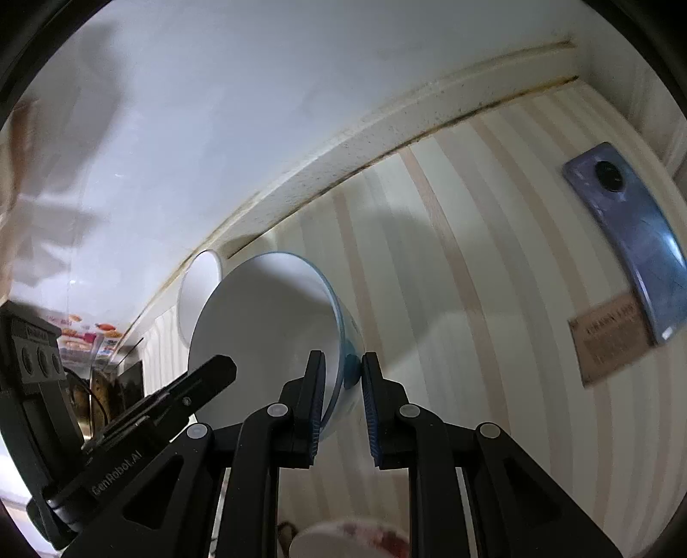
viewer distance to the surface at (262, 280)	6.4 inches.
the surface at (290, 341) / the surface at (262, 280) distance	1.9 inches.
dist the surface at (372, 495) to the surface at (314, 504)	2.7 inches.
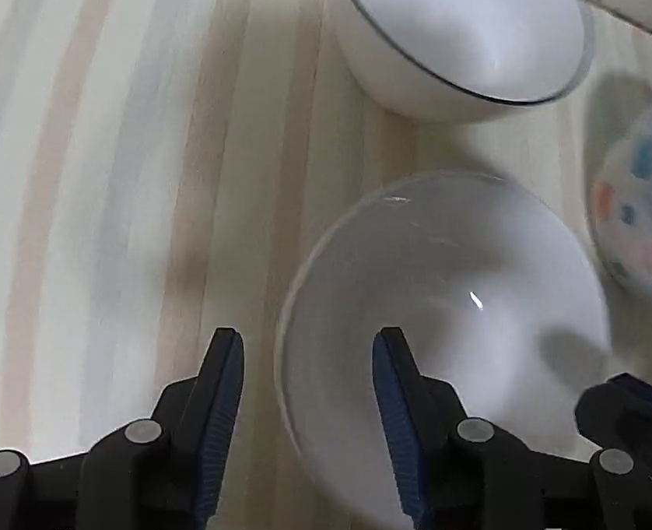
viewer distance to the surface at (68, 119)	6.3 inches.
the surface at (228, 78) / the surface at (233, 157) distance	1.3 inches.
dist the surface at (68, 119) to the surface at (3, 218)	1.8 inches.
